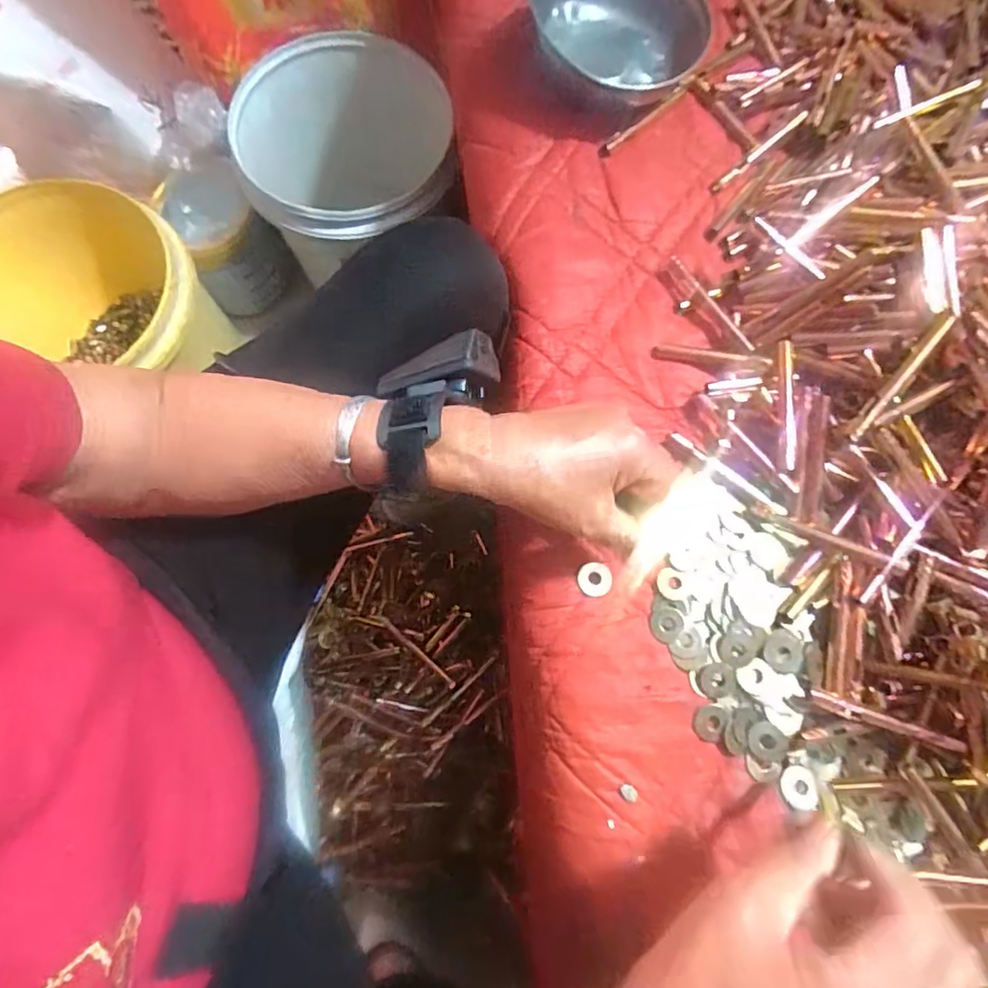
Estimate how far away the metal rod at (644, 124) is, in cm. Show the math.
Endpoints: (598, 156), (685, 88)
Actual span ~ 8.7 cm
Span in the image = sqrt((685 - 598)**2 + (156 - 88)**2) = 110 px
Focal length ~ 550 px
Depth = focal length * actual span / span in the image = 550 * 8.7 / 110 = 43.5 cm
